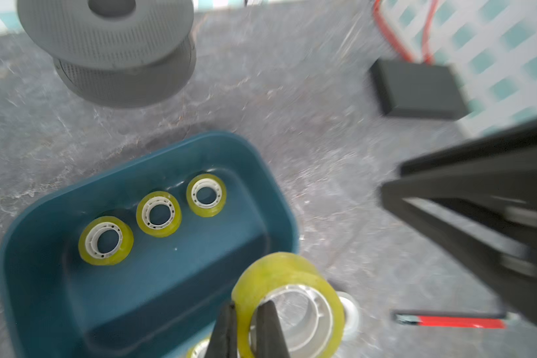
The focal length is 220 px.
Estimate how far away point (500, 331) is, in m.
0.30
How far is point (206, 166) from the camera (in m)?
0.29
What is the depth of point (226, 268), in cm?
26.1
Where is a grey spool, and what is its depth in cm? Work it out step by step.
Location: (139, 87)
Edge pixels: (68, 87), (194, 66)
Size in the image = sqrt((194 - 68)^2 + (87 - 66)^2) = 128 px
Physical size ≈ 17.5 cm
Depth = focal length * physical size / size in the image = 220 * 17.5 / 128 = 30.1 cm
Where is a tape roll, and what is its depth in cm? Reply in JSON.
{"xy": [106, 224], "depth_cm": 24.3}
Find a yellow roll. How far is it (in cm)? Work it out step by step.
Location: (206, 180)
Edge pixels: (201, 174), (211, 216)
Size in the image = sqrt((211 - 201)^2 + (216 - 174)^2) = 43 px
Physical size ≈ 5.0 cm
Depth = focal length * physical size / size in the image = 220 * 5.0 / 43 = 25.6 cm
